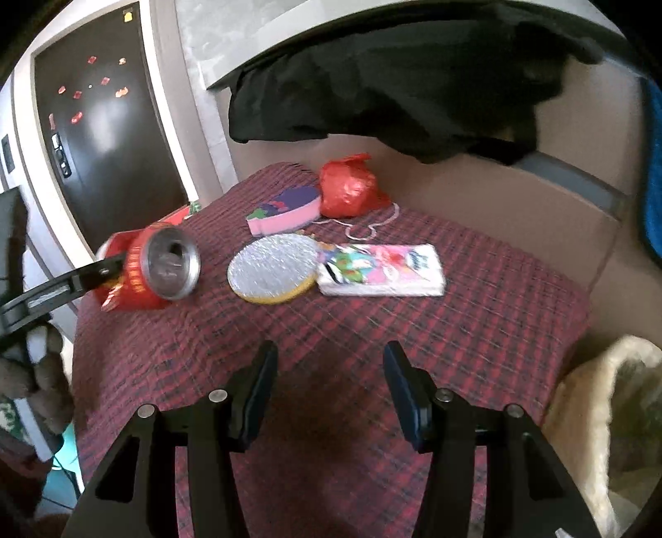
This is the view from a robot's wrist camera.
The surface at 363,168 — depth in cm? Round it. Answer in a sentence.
The range from the camera to the surface at 363,168 is 32 centimeters.
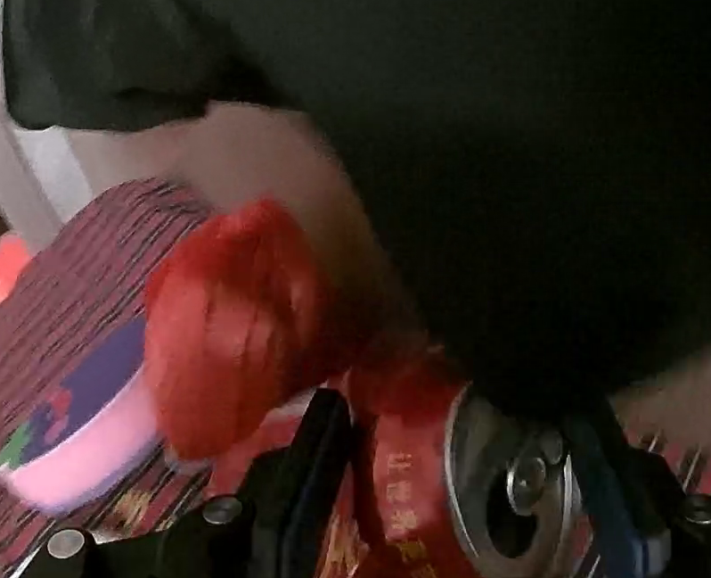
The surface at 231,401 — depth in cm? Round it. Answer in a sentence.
The range from the camera to the surface at 231,401 is 18 centimeters.
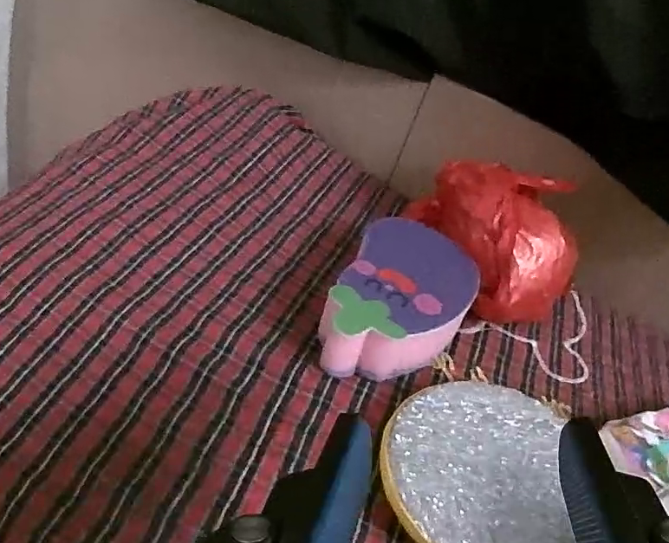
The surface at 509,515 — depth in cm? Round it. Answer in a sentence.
The range from the camera to the surface at 509,515 is 18 centimeters.
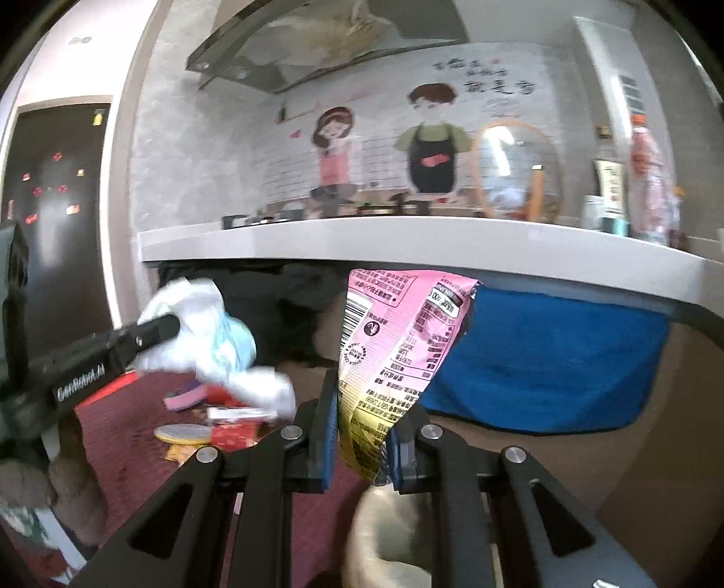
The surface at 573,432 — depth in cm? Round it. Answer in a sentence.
The range from the camera to the surface at 573,432 is 25 centimeters.
